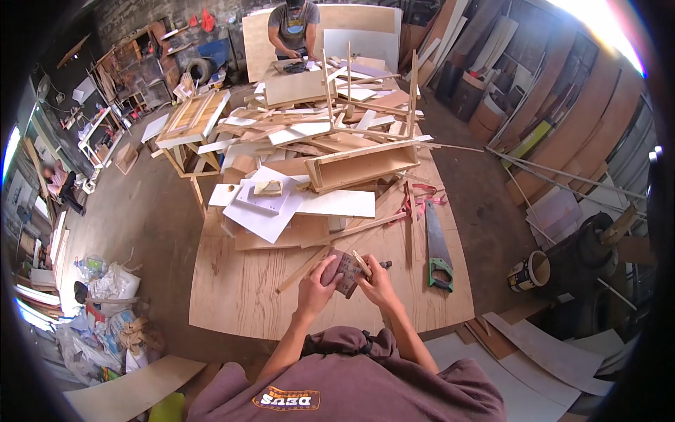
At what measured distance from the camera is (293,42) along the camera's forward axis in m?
1.688

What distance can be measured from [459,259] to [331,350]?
0.680m

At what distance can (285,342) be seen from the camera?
40.2cm

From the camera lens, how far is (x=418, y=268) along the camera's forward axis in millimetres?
817

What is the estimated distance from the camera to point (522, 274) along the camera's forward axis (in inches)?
49.71

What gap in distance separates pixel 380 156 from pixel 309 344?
2.570 ft

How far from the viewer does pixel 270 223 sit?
0.768m

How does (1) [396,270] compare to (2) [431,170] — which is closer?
(1) [396,270]

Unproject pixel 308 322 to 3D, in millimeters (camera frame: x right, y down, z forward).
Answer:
(-60, 270, 433)

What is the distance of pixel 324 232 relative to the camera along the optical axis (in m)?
0.880

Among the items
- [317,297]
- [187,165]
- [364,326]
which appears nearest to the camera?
[317,297]

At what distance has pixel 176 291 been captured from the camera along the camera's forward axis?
130.3 centimetres

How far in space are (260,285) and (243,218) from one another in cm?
27.4

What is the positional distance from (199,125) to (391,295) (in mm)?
1990

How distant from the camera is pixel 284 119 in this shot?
4.030 feet

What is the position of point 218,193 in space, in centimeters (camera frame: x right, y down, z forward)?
(-51.4, -4.4, 85.8)

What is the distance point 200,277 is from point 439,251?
3.454 feet

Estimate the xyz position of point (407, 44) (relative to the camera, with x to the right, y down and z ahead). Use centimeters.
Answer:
(125.8, -277.3, 286.2)

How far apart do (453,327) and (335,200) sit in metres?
1.411

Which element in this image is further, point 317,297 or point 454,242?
point 454,242

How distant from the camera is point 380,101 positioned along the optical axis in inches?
52.12

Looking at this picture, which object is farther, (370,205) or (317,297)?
(370,205)

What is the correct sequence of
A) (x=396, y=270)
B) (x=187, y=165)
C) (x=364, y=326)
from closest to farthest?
(x=364, y=326) < (x=396, y=270) < (x=187, y=165)
